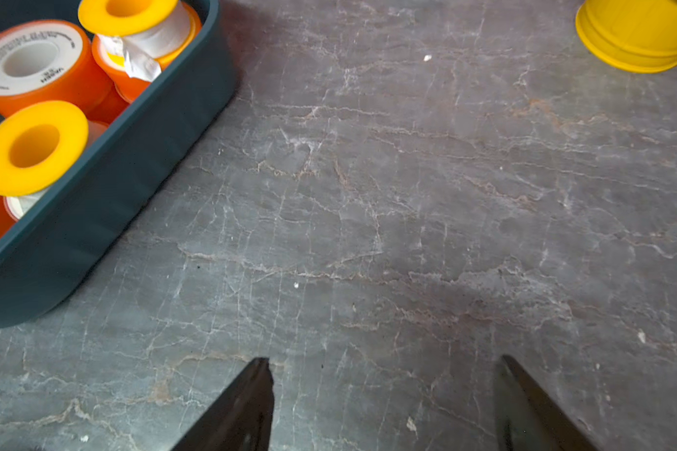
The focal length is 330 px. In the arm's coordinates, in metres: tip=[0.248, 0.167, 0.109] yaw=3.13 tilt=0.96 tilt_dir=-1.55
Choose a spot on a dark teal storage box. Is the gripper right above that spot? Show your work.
Dark teal storage box: at (2, 290)
Going straight down, the gripper lands at: (386, 381)
Offset right in the picture: about -0.185 m
Offset up in the picture: about 0.033 m
Picture right, in the arm's axes = (cos(yaw), sin(yaw)) = (cos(3.13), sin(3.13)) = (-1.000, 0.012)
Picture up, in the arm's axes = (-sin(yaw), cos(yaw)) = (-0.012, -1.000)
Move = offset right * picture right + offset up * picture up = -0.185 * (-1.000, 0.012) + 0.033 * (-0.012, -1.000) = (0.185, -0.035) m
Target = tip + move = (0.248, 0.167) + (0.185, -0.035) = (0.433, 0.132) m
Distance to move = sqrt(0.185^2 + (-0.035)^2) = 0.188 m
Lined up (within 0.02 m)? 0.188 >= 0.02, so no
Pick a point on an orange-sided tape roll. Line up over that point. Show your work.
Orange-sided tape roll: at (35, 65)
Going straight down, the gripper lands at: (386, 381)
Offset right in the picture: about -0.241 m
Offset up in the picture: about 0.175 m
Picture right, in the arm's axes = (cos(yaw), sin(yaw)) = (cos(3.13), sin(3.13)) = (-1.000, 0.012)
Picture up, in the arm's axes = (-sin(yaw), cos(yaw)) = (-0.012, -1.000)
Move = offset right * picture right + offset up * picture up = -0.241 * (-1.000, 0.012) + 0.175 * (-0.012, -1.000) = (0.239, -0.178) m
Target = tip + move = (0.248, 0.167) + (0.239, -0.178) = (0.487, -0.011) m
Distance to move = sqrt(0.239^2 + (-0.178)^2) = 0.298 m
Lined up before the move (within 0.02 m)? 0.298 >= 0.02, so no
